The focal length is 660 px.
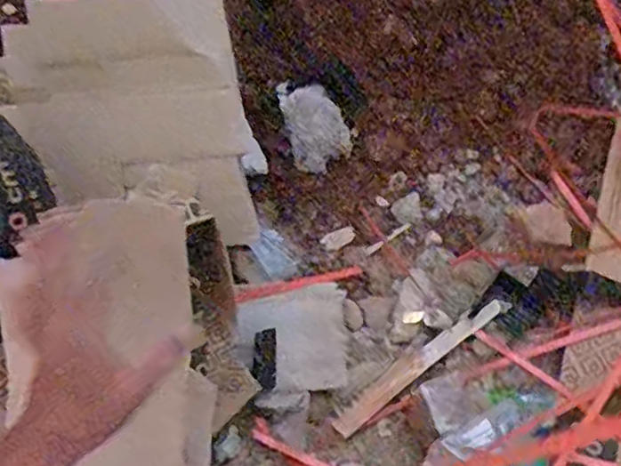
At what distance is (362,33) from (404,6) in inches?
2.38

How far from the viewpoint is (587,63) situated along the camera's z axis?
32.53 inches

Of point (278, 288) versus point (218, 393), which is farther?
point (278, 288)

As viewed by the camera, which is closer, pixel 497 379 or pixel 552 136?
pixel 497 379

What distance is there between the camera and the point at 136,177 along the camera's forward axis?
2.195 feet

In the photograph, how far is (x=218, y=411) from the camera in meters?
0.644

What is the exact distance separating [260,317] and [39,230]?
25.3 centimetres

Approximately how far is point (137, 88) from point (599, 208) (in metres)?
0.543

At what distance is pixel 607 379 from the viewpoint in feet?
2.297

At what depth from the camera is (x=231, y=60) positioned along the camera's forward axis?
686mm

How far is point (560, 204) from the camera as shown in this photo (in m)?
0.796

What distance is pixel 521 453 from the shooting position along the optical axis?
659 millimetres

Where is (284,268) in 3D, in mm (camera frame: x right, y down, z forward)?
(-31, 42, 792)

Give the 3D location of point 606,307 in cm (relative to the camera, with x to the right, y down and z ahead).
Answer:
(33.2, 8.3, 74.0)

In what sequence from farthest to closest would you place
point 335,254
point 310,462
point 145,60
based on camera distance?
point 335,254 > point 310,462 > point 145,60

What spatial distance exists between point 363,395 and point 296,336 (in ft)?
0.325

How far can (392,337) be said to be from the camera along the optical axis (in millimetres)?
763

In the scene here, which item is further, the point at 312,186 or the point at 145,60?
the point at 312,186

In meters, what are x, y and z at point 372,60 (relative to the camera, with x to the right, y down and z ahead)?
(0.075, -0.210, 0.799)

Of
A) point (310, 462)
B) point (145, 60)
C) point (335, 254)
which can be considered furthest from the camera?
point (335, 254)

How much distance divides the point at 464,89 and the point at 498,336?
30.7cm

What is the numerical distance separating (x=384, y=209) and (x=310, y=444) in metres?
0.290

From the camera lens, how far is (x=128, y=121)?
647 millimetres
